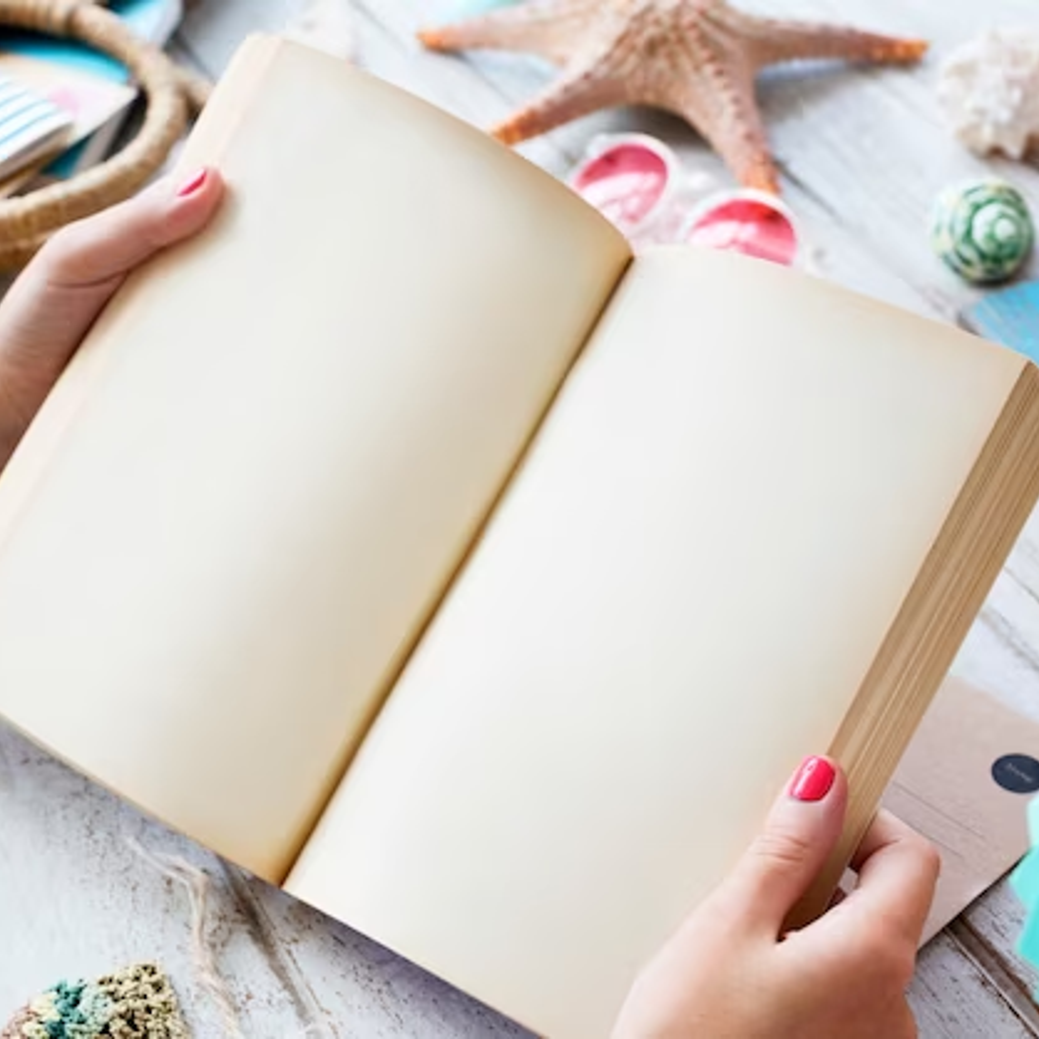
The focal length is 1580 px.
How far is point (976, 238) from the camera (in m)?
0.81
